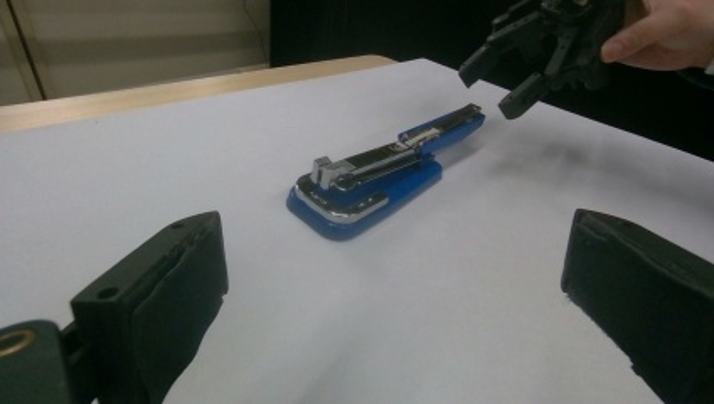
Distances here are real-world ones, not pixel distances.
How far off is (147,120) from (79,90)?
1312mm

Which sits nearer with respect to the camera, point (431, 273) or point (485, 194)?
point (431, 273)

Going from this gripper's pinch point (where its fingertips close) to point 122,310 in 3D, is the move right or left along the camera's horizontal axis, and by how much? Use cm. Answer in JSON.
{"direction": "left", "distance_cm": 4.7}

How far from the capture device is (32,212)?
0.667 feet

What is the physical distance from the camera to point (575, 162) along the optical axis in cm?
38.5

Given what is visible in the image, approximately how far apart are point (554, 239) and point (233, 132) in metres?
0.27

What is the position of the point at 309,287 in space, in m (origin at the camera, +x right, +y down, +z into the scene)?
(-0.025, 0.046, 0.194)

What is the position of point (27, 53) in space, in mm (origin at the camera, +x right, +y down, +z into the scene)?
(-1037, -470, 1147)

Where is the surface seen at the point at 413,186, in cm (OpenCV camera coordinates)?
(4.4, -1.2, 27.6)

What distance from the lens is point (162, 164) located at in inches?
10.29

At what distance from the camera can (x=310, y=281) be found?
0.20 m

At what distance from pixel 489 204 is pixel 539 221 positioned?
1.57 inches

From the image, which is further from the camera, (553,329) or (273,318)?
(553,329)

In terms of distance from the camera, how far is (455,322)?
0.625ft

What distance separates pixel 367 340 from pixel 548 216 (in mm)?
196

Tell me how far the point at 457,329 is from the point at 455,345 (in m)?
0.01

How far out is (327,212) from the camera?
22.4cm

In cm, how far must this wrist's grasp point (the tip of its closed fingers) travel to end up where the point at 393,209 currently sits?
14.7

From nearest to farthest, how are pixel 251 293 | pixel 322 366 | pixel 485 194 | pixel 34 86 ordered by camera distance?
pixel 322 366 < pixel 251 293 < pixel 485 194 < pixel 34 86

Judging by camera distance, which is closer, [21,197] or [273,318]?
[273,318]

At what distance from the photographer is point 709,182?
40.3cm

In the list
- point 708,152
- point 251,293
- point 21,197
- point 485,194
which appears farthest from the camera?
point 708,152

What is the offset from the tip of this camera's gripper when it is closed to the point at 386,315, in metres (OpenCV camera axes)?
(0.005, 0.052, 0.075)

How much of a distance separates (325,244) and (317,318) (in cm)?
5.4

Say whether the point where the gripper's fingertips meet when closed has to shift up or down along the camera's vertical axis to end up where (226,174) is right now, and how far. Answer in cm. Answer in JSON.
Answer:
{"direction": "up", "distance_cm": 2.6}

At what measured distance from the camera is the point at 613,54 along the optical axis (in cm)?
29.3

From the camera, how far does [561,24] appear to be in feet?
1.02
